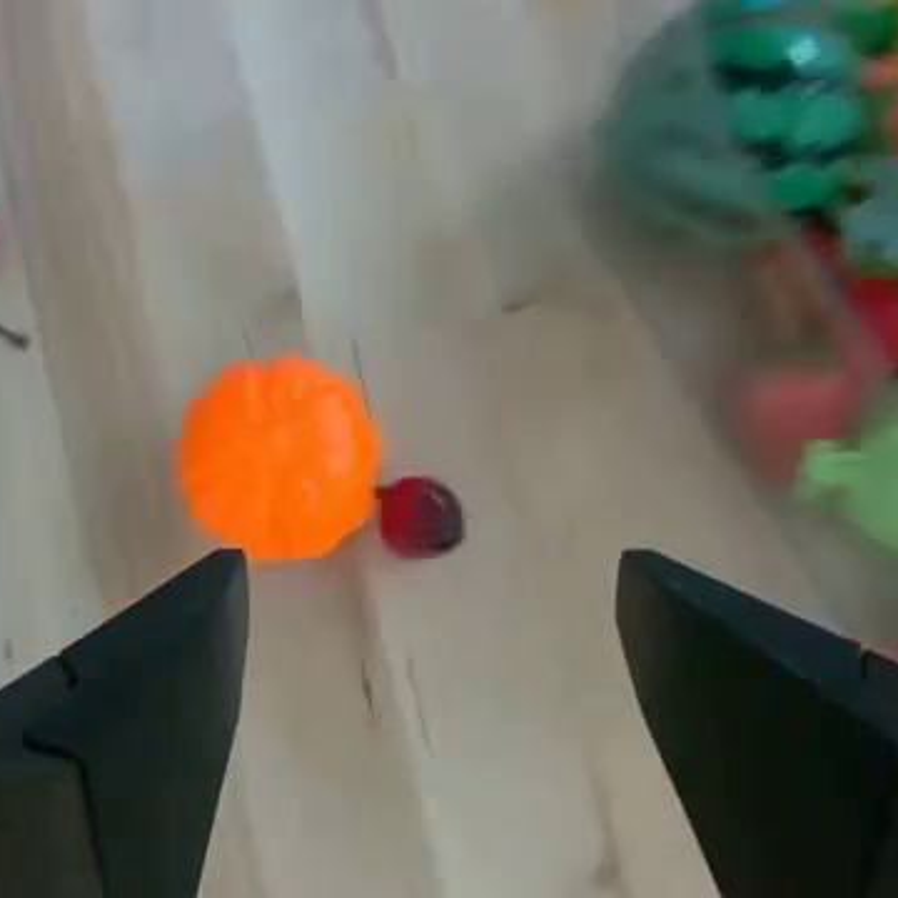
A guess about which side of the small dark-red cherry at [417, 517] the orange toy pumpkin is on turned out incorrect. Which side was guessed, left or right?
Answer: Right.
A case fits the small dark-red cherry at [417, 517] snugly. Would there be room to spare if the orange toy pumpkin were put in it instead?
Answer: No.
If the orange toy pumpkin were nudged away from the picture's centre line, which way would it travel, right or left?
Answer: Left.
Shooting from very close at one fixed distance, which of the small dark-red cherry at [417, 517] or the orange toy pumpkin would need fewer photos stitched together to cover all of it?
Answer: The small dark-red cherry.
